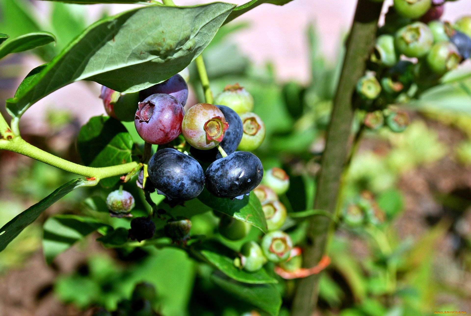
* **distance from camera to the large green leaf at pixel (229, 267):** 7.0 inches
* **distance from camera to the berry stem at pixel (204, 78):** 6.5 inches
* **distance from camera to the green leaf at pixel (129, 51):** 5.1 inches
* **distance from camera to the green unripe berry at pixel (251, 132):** 6.3 inches
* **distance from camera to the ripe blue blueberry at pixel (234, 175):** 5.2 inches
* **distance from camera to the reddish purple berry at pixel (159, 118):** 5.3 inches
